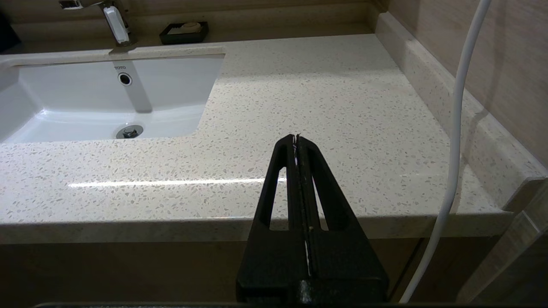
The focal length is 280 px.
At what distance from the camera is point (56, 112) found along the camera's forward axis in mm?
650

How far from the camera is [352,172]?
10.83 inches

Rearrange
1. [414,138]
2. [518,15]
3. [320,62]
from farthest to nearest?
[320,62] → [414,138] → [518,15]

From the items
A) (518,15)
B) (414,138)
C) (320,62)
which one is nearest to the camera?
(518,15)

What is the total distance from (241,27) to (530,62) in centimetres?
55.3

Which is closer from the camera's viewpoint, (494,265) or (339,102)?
(494,265)

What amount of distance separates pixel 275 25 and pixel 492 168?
0.531 metres

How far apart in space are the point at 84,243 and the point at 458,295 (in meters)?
0.430

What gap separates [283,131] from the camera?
0.329 meters

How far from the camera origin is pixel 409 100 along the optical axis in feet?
1.178

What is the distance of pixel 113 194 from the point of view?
0.276 m

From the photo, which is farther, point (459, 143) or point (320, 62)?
point (320, 62)

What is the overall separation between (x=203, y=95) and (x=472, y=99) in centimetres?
50.1

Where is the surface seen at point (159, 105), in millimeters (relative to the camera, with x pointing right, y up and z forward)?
(-272, 115, 641)

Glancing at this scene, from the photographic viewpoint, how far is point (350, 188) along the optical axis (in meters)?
0.260

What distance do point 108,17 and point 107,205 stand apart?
19.04 inches

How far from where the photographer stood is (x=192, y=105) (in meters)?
0.634

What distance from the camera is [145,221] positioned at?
0.824 ft

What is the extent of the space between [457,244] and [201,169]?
27.9cm

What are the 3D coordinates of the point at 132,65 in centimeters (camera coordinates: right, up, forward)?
(-30.8, 19.4, 58.9)

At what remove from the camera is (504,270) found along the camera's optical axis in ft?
0.814

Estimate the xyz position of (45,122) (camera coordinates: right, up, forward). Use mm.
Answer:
(-538, 77, 637)

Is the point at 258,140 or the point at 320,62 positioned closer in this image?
the point at 258,140
